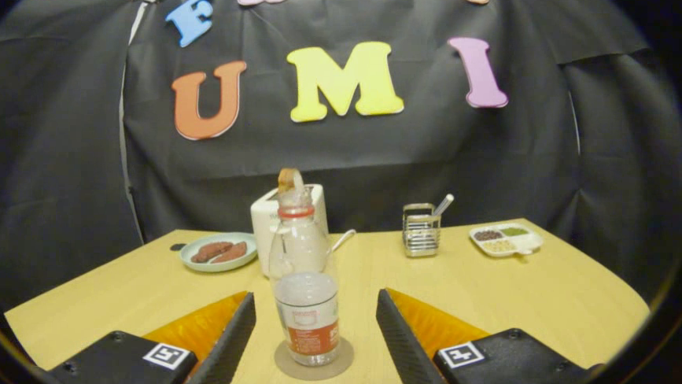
> Is the coaster at (285,368) in front of the upright bottle at (305,294), as seen from the camera?
Nope
> Is point (484,221) in front of point (320,263), as seen from the camera?
Nope
> Is point (464,86) in front of point (262,367), as seen from the camera?
Nope
> Is point (452,62) in front of point (377,253), as seen from the camera?
Nope
> camera to point (137,325) distance pls
(Unit: mm)
267 mm
> Judging from the image, how far is the coaster at (285,368) from the upright bottle at (305,294)? (Unit: mm)
150 mm
